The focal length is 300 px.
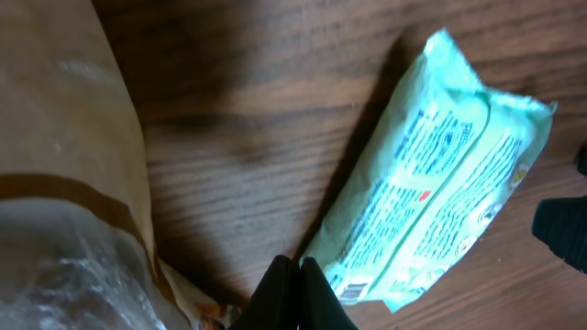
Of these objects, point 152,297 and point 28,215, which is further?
point 152,297

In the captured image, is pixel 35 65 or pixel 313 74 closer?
pixel 35 65

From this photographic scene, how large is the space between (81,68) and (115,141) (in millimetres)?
18

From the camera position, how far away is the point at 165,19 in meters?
0.08

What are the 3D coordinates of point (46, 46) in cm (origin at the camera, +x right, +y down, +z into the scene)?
(-4.8, -2.3, 5.7)

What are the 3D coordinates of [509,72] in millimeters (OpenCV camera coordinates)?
(89, -39, 122)

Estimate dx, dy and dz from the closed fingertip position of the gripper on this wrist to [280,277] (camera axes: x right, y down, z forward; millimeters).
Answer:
(-3, -5, -19)

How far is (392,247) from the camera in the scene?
0.403 feet

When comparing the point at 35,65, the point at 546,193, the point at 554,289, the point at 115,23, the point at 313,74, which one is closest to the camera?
the point at 35,65

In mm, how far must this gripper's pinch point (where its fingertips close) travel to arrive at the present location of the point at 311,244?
42

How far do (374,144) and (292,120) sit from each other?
31 mm

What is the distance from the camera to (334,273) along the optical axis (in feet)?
0.41

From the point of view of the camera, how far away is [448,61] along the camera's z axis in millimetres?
90

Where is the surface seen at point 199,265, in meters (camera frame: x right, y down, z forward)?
(-0.042, 0.044, 0.131)

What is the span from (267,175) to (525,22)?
11.5cm

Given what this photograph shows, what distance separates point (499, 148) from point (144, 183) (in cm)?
11.8

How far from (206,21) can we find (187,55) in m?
0.01

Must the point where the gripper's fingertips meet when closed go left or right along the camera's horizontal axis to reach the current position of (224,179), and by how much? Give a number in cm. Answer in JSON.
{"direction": "left", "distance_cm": 2.6}

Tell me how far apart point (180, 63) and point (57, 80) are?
0.116ft

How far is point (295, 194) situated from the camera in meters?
0.13

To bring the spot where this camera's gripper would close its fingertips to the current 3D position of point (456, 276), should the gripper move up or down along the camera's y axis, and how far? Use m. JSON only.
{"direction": "down", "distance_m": 0.038}

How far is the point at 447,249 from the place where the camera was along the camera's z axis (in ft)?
0.43

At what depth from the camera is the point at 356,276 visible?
127mm

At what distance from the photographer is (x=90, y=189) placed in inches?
2.75

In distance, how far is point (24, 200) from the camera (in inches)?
2.52

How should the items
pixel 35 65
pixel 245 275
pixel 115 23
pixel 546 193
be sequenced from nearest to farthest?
pixel 35 65 → pixel 115 23 → pixel 245 275 → pixel 546 193

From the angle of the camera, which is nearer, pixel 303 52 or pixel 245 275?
pixel 303 52
